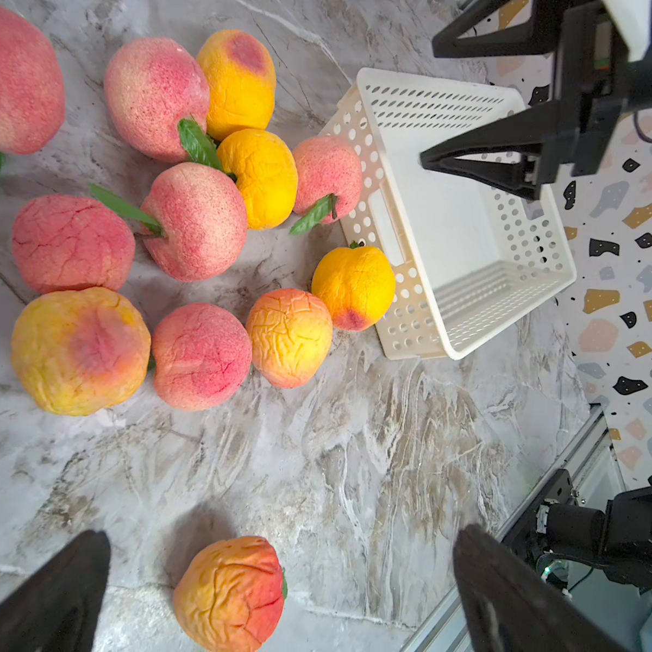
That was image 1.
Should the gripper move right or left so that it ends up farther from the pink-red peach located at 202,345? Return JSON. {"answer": "right"}
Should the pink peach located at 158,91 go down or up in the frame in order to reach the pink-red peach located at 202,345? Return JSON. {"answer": "down"}
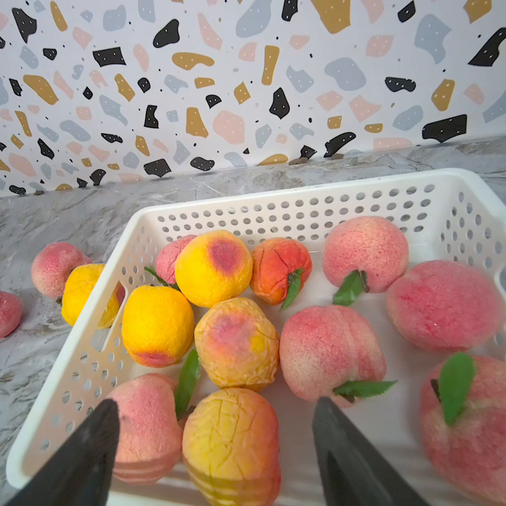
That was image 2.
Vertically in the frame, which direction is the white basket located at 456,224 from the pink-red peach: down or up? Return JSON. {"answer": "up"}
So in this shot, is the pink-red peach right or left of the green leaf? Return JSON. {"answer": "left"}
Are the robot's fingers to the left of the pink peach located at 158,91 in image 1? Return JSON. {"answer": false}
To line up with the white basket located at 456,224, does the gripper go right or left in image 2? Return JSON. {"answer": "right"}
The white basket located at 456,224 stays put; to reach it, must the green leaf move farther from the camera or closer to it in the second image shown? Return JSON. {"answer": "farther"}
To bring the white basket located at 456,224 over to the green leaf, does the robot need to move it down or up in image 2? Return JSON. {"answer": "down"}
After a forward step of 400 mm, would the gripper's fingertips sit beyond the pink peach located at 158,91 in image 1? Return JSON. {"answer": true}
